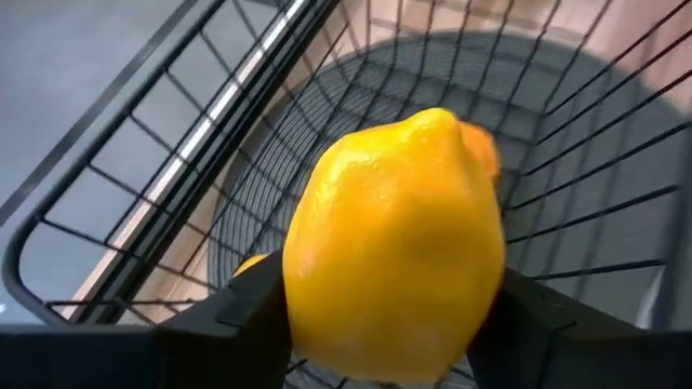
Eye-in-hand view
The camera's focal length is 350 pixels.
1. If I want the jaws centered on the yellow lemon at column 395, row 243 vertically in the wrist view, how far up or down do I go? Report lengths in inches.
Up by 1in.
